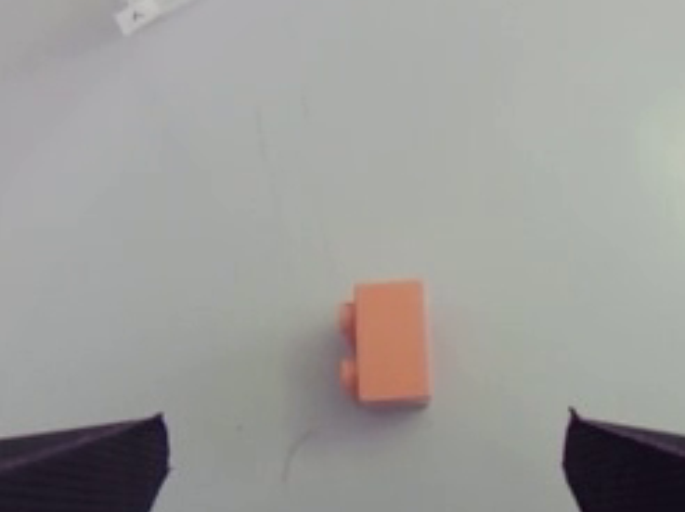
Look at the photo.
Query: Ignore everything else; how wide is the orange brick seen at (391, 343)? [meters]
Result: It measures about 0.021 meters.
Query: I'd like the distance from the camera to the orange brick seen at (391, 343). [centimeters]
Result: The orange brick seen at (391, 343) sits about 16.4 centimeters away.
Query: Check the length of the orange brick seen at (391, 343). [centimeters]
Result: I'd guess 3.3 centimeters.
